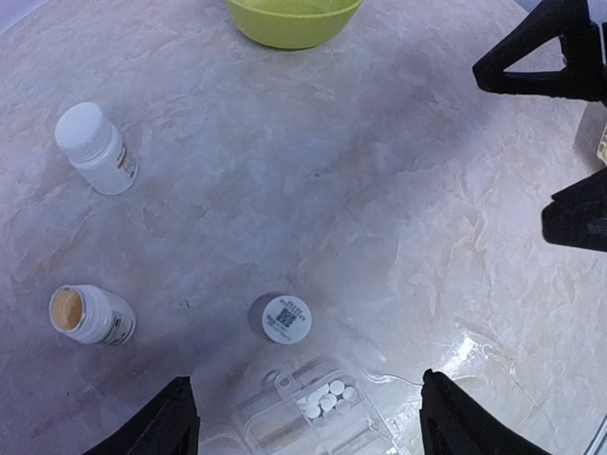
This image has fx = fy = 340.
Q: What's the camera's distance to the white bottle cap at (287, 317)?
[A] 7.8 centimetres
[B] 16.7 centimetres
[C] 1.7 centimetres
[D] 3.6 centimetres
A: B
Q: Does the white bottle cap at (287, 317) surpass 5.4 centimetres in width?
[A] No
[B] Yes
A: A
